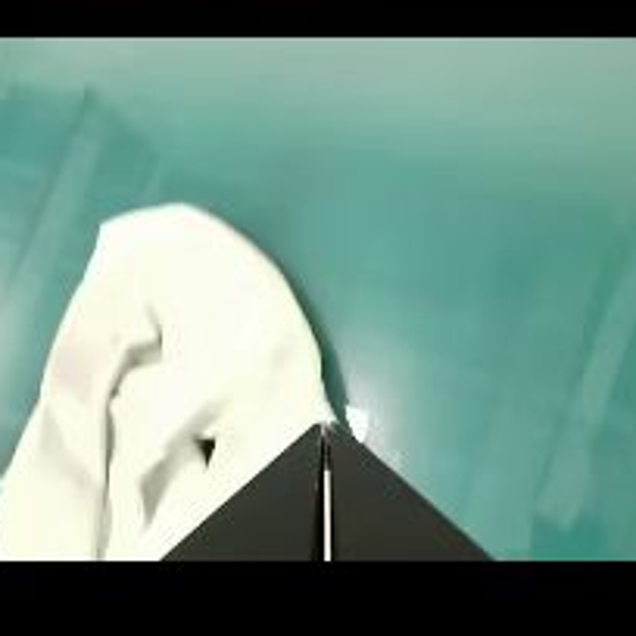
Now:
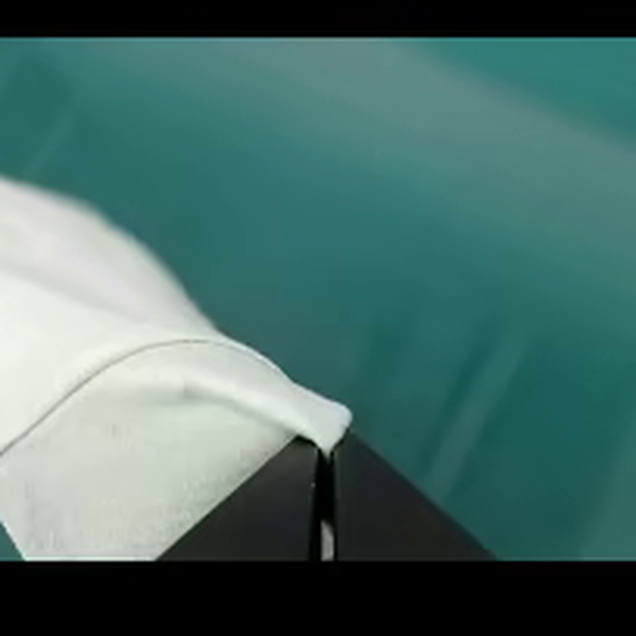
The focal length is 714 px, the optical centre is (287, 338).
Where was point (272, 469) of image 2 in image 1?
on the gripper
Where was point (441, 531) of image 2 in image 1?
on the gripper
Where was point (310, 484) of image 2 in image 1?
on the gripper
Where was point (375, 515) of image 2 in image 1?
on the gripper
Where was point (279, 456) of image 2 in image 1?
on the gripper
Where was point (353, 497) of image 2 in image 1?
on the gripper
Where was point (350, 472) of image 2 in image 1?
on the gripper
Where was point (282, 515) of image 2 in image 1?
on the gripper
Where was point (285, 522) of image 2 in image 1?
on the gripper
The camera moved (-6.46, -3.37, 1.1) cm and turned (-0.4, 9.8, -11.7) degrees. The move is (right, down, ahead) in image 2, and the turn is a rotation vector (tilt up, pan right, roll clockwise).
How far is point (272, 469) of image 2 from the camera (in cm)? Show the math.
Match in image 1: it moves with the camera, so can't triangulate
Depth by eye: about 13.9 cm
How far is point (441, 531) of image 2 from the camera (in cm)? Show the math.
Match in image 1: it moves with the camera, so can't triangulate
Depth by eye: about 11.2 cm
